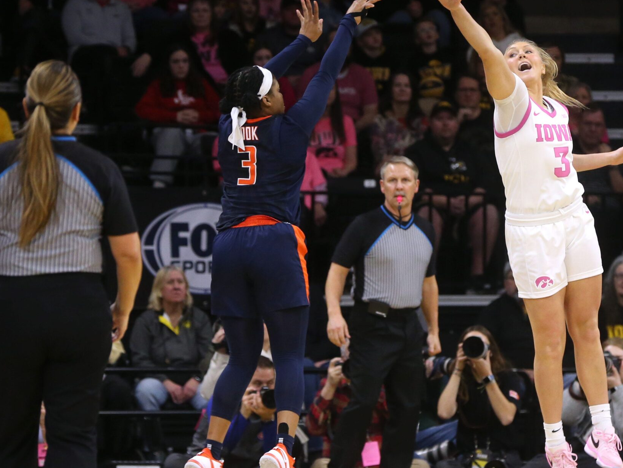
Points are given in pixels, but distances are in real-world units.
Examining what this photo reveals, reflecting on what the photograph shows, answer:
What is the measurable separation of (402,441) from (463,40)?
10.7 meters

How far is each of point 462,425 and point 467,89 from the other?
7.46 metres

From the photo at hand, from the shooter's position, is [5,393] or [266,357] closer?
[5,393]

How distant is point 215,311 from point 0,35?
14.8 meters

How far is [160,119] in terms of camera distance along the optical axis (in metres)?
24.2

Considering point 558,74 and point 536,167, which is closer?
point 536,167

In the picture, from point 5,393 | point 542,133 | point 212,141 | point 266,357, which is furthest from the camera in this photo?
point 212,141

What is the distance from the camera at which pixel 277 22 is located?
26731mm

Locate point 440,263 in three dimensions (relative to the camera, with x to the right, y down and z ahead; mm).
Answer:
(1170, 266, 22846)

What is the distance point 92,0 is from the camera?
25617mm

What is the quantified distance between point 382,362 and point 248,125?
4943mm

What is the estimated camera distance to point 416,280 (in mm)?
17188

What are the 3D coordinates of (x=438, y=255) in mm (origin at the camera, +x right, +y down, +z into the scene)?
(1139, 192, 22706)

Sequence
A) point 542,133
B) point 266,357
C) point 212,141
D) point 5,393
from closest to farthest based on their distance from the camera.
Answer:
point 5,393
point 542,133
point 266,357
point 212,141

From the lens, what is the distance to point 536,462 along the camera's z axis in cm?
1745

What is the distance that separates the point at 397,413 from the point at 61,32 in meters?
9.57

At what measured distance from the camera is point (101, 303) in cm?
974

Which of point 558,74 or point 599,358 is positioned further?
point 558,74

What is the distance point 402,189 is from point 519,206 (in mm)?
4700

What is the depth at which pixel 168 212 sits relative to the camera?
71.7ft

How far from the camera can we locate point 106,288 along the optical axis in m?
21.7

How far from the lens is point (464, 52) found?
27.2 metres

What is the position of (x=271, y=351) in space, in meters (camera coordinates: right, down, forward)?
(-0.20, 0.59, 12.71)
